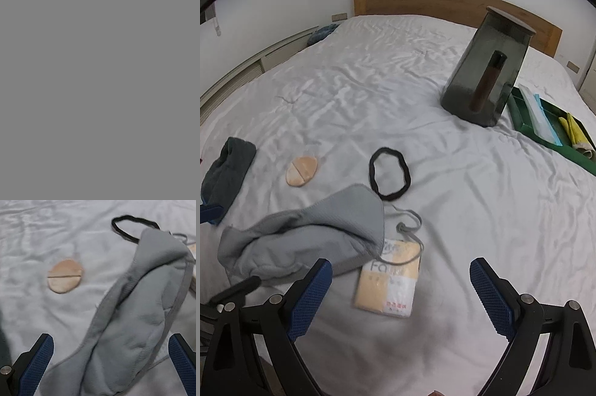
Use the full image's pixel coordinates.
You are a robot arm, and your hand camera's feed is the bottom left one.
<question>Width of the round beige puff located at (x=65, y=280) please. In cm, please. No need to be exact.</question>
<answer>5</answer>
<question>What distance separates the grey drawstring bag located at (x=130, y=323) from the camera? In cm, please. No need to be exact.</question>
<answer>15</answer>
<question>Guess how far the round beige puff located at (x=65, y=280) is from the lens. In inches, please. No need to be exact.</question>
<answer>9</answer>
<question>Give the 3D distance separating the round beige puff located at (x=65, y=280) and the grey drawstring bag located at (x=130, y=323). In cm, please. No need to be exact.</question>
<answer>12</answer>
